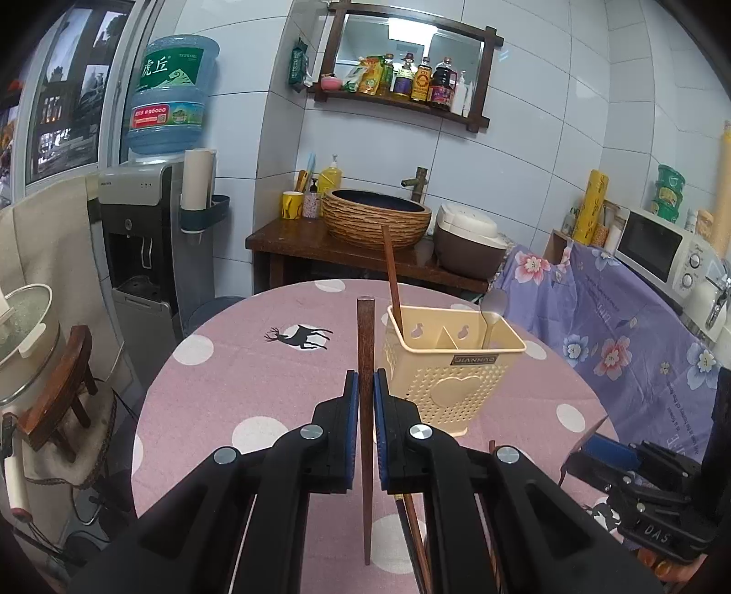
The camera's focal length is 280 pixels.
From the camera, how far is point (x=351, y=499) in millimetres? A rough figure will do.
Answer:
238 mm
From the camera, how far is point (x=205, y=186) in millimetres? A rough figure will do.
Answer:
606 mm
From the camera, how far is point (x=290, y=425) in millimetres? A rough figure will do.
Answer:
306 mm
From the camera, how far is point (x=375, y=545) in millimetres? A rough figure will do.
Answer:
195 mm
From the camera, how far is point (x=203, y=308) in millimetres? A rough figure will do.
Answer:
880 mm
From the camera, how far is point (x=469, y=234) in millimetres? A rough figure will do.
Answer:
742 mm
